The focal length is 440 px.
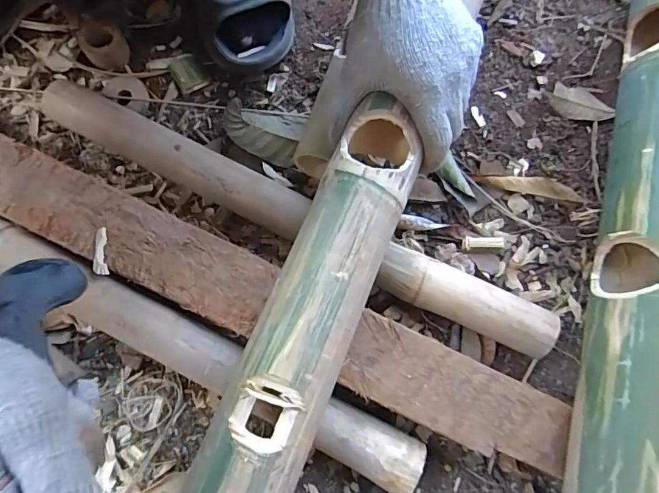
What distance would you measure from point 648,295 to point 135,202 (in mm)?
424

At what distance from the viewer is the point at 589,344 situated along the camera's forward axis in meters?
0.342

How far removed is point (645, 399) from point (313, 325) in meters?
0.236

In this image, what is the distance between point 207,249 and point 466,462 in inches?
11.87

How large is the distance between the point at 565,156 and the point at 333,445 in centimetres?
38.7

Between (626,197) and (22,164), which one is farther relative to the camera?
(22,164)

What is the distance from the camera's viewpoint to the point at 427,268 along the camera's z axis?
15.42 inches

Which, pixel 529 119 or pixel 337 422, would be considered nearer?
pixel 337 422

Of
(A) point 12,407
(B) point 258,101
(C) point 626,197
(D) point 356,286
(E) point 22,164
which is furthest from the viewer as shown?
(B) point 258,101

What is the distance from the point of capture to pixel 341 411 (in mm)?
366

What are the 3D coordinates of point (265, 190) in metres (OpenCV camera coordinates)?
(-0.060, -0.053, 0.410)

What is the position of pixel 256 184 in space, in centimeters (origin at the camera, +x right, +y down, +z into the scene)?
(-6.8, -5.9, 41.1)

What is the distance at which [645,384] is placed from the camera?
0.306m

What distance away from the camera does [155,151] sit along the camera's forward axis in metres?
0.415

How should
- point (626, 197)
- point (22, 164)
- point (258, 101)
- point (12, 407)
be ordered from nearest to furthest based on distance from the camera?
1. point (12, 407)
2. point (626, 197)
3. point (22, 164)
4. point (258, 101)

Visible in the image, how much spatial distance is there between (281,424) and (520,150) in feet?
1.252

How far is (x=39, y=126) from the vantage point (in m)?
0.460

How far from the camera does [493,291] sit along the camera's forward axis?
1.283ft

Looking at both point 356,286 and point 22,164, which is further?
point 22,164

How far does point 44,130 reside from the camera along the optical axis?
460 millimetres

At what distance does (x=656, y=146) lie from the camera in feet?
1.169

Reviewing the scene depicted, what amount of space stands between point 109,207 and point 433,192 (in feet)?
1.038

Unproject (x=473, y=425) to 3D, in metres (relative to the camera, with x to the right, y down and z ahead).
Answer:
(0.117, 0.146, 0.354)
